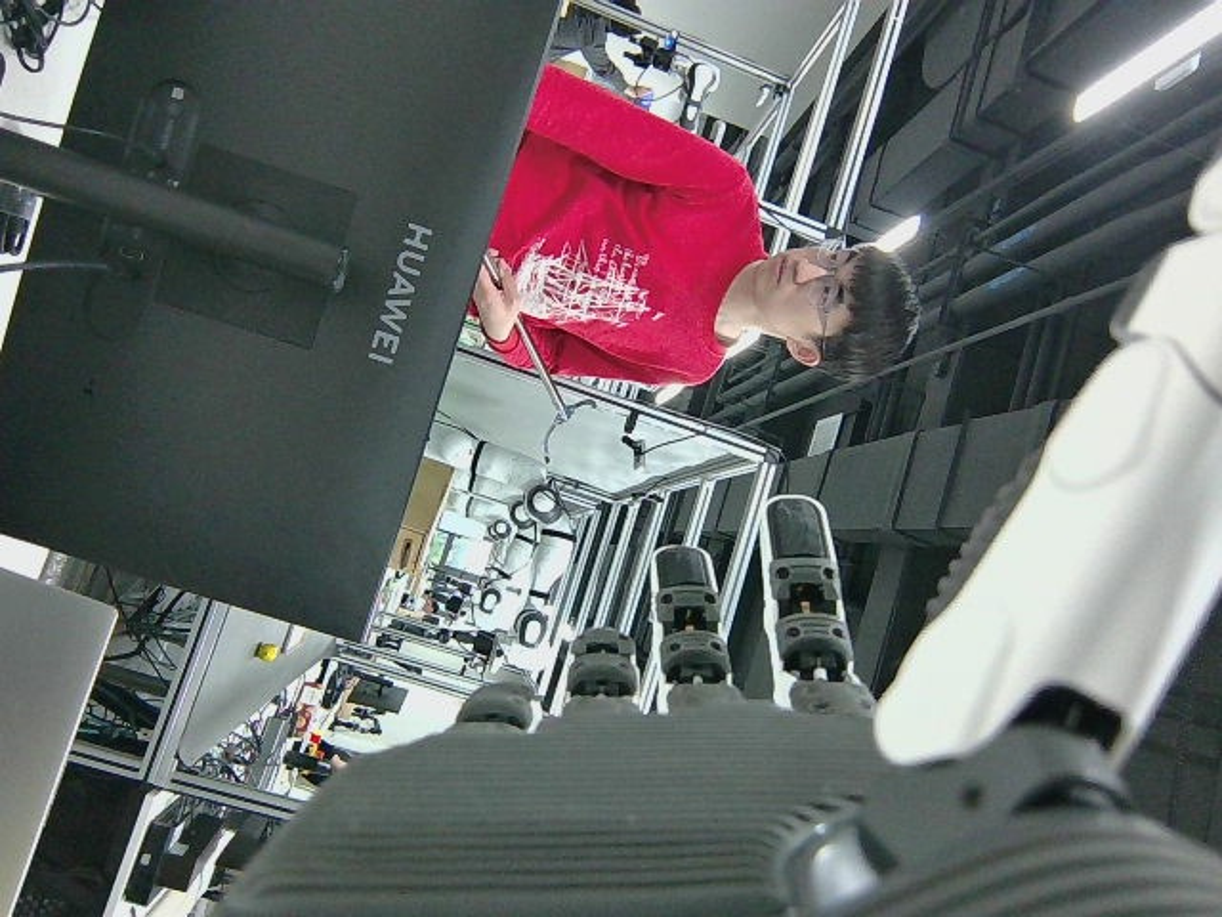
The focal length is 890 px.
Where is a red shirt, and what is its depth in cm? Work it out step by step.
Pixel: (625, 230)
Endpoints: (567, 375), (670, 125)
Span in pixels = √((670 − 567)² + (375 − 125)²) = 270 px
Real span ≈ 49.8 cm
Depth = focal length × real span ÷ span in pixels = 890 × 49.8 ÷ 270 = 164.2 cm
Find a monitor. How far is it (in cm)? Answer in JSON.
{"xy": [214, 430], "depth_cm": 65.9}
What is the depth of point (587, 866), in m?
0.09
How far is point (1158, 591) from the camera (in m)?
0.09
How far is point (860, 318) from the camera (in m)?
1.40
